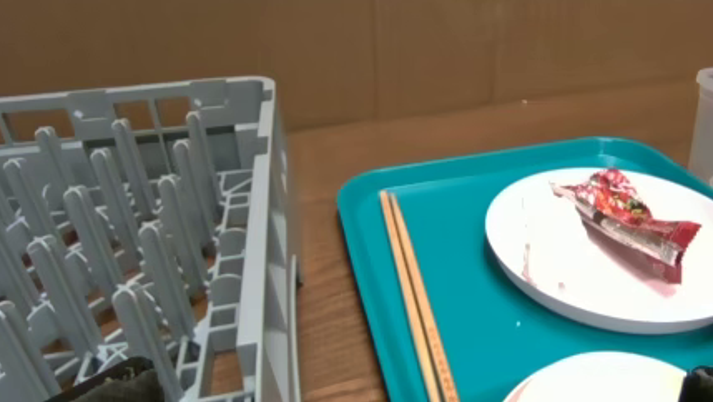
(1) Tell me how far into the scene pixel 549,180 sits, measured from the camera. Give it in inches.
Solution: Approximately 17.2 inches.
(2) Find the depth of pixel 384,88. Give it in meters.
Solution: 0.620 meters.
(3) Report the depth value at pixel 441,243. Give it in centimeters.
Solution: Around 40.6 centimeters.
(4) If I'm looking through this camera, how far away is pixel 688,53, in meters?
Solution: Somewhere near 0.676 meters.
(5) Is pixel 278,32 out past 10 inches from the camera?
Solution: Yes.
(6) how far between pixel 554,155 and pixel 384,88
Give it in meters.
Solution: Roughly 0.216 meters in a straight line.
